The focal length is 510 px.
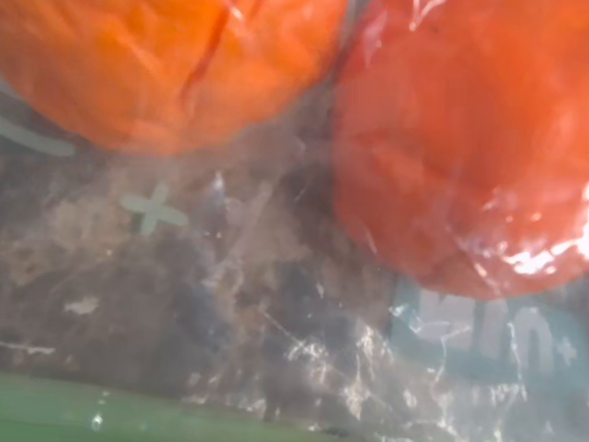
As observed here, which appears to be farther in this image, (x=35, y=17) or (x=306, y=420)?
(x=306, y=420)

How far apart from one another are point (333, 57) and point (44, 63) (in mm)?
53

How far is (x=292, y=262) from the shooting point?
0.125 m

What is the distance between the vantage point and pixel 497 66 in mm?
90

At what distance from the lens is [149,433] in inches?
4.17

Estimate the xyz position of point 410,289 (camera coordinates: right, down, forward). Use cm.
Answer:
(3.1, 1.7, 13.2)

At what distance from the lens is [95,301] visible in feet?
0.364

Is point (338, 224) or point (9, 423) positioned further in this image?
point (338, 224)

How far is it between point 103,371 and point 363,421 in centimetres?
5.9

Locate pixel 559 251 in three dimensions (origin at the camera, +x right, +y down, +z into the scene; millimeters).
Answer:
(51, 5, 93)

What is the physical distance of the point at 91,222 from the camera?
115 millimetres

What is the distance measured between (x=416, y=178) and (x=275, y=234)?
0.041m

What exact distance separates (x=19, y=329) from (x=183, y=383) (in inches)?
1.31

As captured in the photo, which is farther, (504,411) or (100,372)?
(504,411)

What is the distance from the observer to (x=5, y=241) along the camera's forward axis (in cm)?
10.9

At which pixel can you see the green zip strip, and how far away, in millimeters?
[96, 418], 104 millimeters

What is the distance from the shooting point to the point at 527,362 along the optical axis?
0.137m

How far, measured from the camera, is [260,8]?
0.283ft
